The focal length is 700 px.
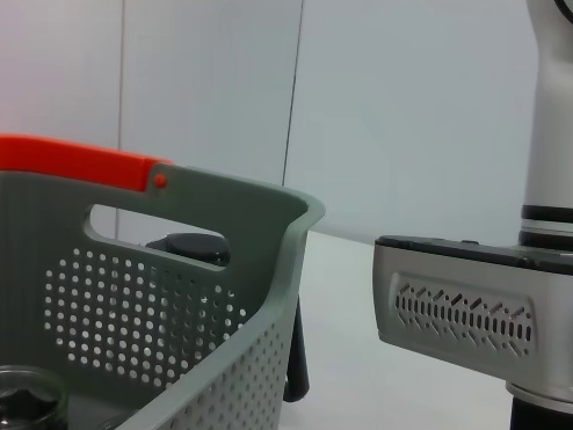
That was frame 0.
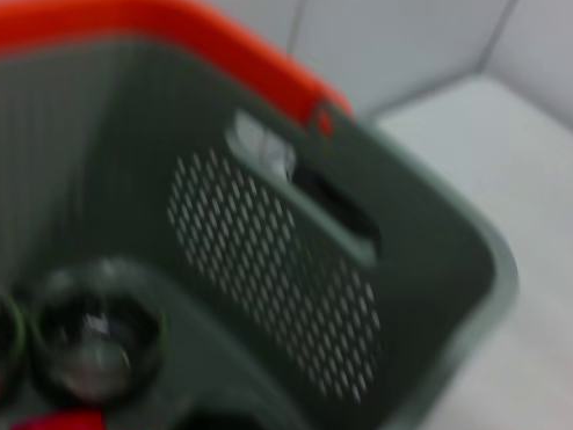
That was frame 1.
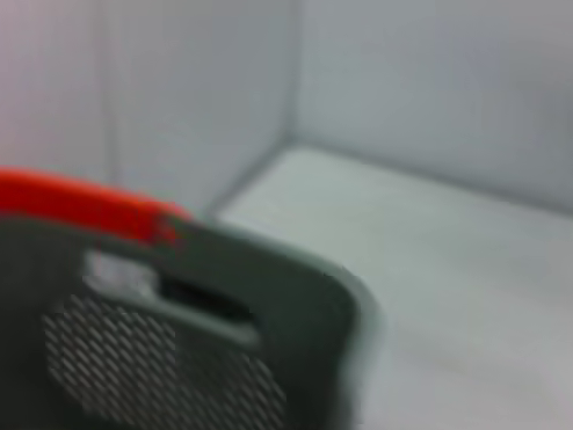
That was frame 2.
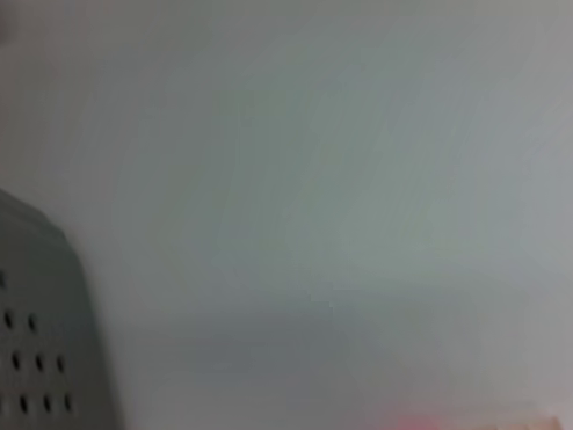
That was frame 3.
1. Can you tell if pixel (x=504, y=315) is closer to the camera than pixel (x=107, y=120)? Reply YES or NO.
YES
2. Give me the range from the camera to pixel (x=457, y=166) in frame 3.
21.2 cm, roughly.
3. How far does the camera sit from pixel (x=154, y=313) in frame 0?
Approximately 48.0 cm.
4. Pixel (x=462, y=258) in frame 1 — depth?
Depth: 31.9 cm.
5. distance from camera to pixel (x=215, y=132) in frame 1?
40.2 cm from the camera.
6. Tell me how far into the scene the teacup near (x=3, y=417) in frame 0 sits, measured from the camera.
Approximately 45.4 cm.
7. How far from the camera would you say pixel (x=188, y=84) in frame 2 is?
It's about 63.7 cm away.
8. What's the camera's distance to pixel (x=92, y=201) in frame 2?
Looks like 38.3 cm.
